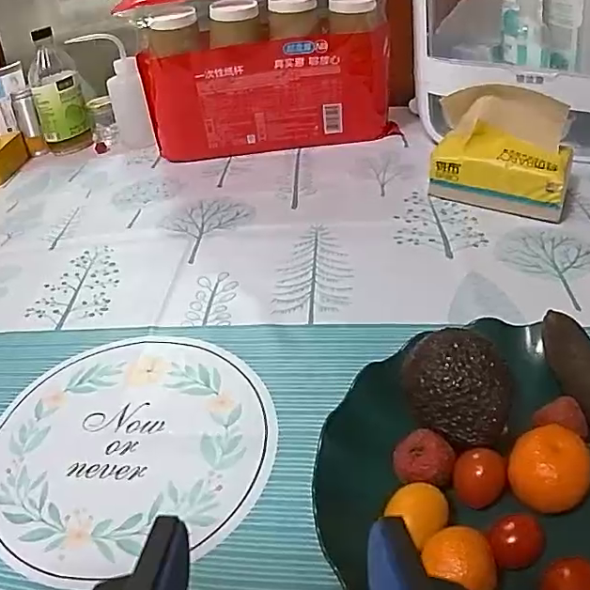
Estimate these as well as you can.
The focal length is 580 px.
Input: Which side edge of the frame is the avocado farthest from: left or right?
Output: left
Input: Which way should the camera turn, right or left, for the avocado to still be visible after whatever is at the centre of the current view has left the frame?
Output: right
